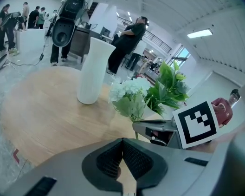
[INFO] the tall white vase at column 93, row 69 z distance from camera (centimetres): 20.3
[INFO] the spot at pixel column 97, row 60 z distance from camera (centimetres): 18.6
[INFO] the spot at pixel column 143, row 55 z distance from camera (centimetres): 293.4
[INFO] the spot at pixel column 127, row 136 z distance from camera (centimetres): 27.1
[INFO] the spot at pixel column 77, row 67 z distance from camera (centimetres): 128.1
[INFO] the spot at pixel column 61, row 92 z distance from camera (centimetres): 25.7
